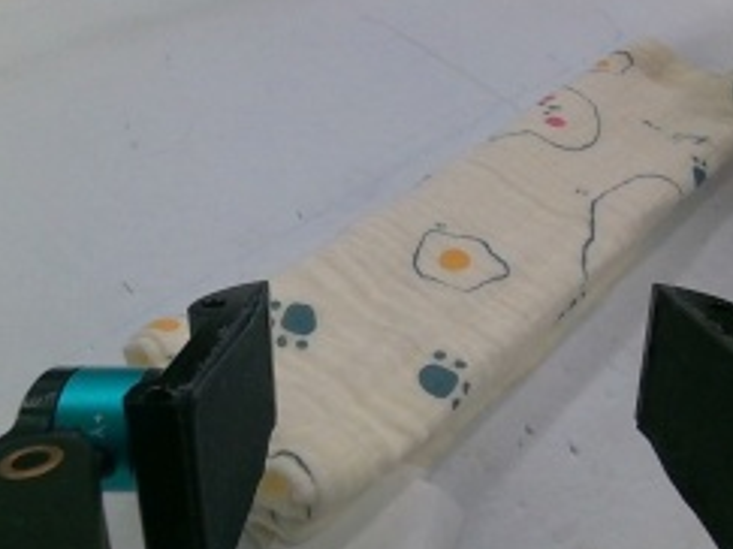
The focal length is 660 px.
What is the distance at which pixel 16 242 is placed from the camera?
218 mm

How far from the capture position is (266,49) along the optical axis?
31.3 cm

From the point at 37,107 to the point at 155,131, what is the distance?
0.155ft

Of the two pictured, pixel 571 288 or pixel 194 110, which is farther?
pixel 194 110

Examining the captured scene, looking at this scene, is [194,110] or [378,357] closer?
[378,357]

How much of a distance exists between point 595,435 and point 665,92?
0.184 metres

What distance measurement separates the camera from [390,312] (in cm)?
18.7

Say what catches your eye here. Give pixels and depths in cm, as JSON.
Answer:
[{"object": "small white tag", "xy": [408, 538], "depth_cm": 15.7}]

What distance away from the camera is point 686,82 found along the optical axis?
302 millimetres

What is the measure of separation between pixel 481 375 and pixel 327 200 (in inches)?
4.04

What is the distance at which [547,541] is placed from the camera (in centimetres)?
17.2

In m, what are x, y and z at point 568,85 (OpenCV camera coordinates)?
(0.090, -0.083, 0.289)

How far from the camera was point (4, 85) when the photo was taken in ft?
0.889

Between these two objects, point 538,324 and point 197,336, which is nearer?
point 197,336

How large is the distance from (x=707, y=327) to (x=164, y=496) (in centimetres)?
7.2

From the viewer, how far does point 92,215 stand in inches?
9.07

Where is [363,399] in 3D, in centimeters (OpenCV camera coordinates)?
(-0.1, 3.1, 16.2)

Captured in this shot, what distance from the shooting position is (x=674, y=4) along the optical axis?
41.2 centimetres
